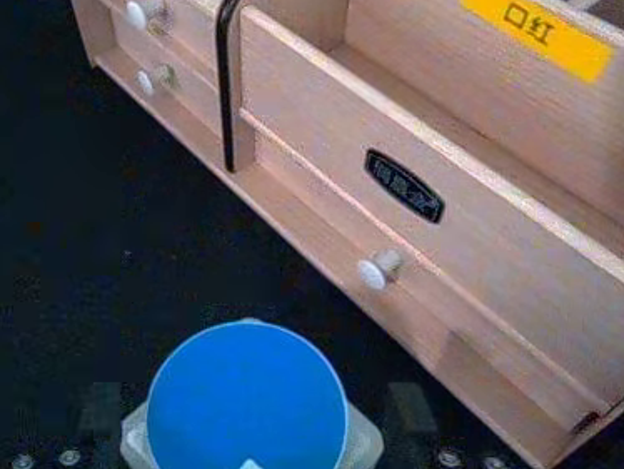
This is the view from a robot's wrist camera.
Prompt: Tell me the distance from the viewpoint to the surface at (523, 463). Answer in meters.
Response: The depth is 0.229 meters.

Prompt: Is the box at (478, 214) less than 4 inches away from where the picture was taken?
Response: No

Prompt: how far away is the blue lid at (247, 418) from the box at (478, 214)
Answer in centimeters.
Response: Approximately 8.3 centimeters.

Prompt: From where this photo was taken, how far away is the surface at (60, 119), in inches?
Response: The camera is 12.0 inches from the surface at (60, 119).

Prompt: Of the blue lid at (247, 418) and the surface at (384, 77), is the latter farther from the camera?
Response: Yes

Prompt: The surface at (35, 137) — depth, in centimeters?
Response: Maybe 29.6 centimeters.

